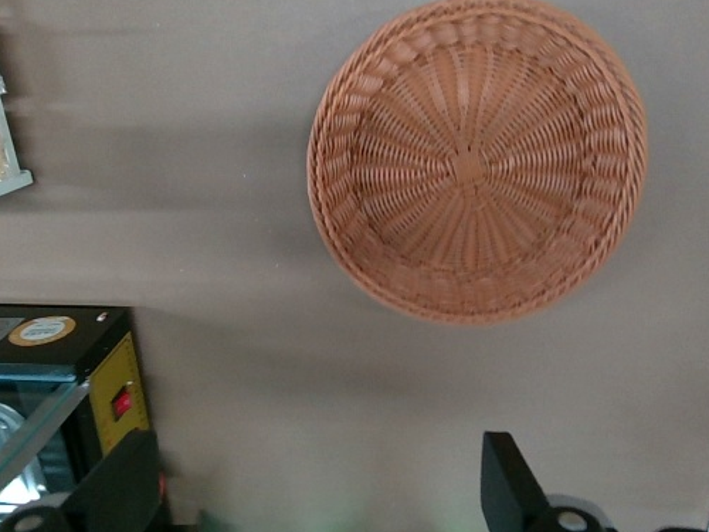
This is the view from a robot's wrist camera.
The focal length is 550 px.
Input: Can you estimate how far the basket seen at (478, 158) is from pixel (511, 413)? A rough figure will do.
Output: Approx. 0.31 metres
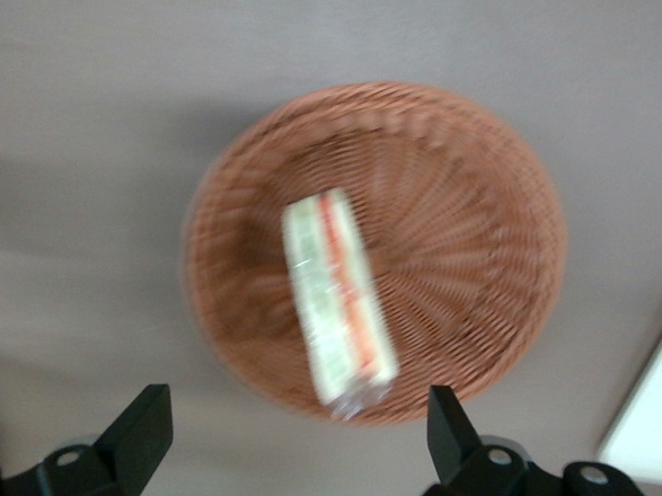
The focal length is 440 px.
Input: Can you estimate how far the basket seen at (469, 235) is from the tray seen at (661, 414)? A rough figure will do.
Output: Approx. 0.32 metres
